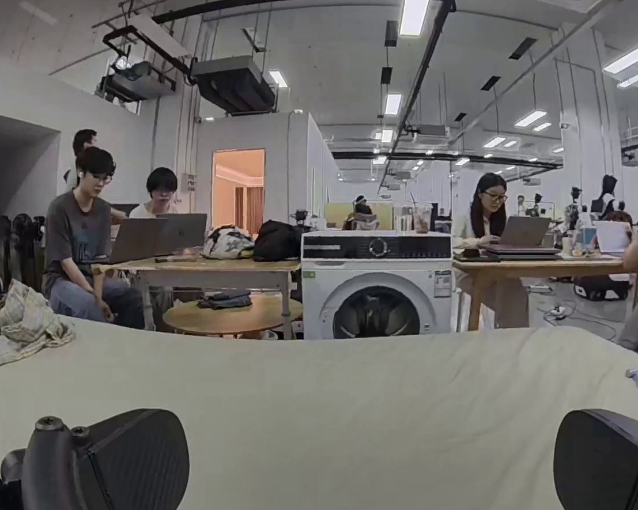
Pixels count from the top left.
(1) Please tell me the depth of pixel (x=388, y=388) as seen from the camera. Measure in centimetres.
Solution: 57 centimeters
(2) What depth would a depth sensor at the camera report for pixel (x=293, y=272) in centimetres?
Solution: 140 centimeters
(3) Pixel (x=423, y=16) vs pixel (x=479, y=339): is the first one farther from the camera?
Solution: Yes
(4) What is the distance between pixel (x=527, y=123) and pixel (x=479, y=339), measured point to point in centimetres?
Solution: 769 centimeters
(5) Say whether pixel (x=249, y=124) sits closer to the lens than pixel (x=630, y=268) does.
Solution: No
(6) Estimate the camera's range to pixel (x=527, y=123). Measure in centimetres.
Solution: 617 centimeters
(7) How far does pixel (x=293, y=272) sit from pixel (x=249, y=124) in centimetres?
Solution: 547 centimeters
